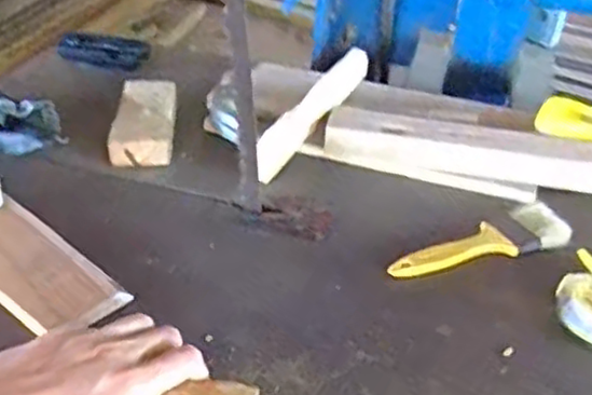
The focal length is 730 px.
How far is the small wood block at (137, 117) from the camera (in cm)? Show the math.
Edges: (141, 79), (141, 167)
Physical size ≈ 9.2 cm
Apparent size = 167 - 79 = 88 px
Distance = focal length · physical size / apparent size = 730 · 9.2 / 88 = 76.3 cm
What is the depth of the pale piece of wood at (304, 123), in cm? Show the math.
Edges: (364, 50), (256, 169)
Physical size ≈ 16.2 cm
Apparent size = √((364 - 256)² + (169 - 50)²) = 161 px
Distance = focal length · physical size / apparent size = 730 · 16.2 / 161 = 73.5 cm
